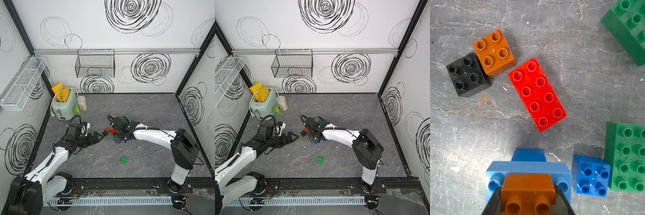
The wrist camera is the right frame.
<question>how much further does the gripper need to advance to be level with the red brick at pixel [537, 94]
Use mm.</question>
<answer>67 mm.</answer>
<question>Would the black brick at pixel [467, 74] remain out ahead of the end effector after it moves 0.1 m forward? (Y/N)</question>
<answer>N.</answer>
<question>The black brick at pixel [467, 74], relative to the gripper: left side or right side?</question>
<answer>Left.</answer>
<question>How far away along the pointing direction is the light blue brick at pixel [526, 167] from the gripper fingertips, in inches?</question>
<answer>0.7 in.</answer>
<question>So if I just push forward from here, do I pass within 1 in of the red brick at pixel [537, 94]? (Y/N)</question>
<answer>N.</answer>
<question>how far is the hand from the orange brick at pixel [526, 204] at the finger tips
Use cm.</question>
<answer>1.5 cm.</answer>
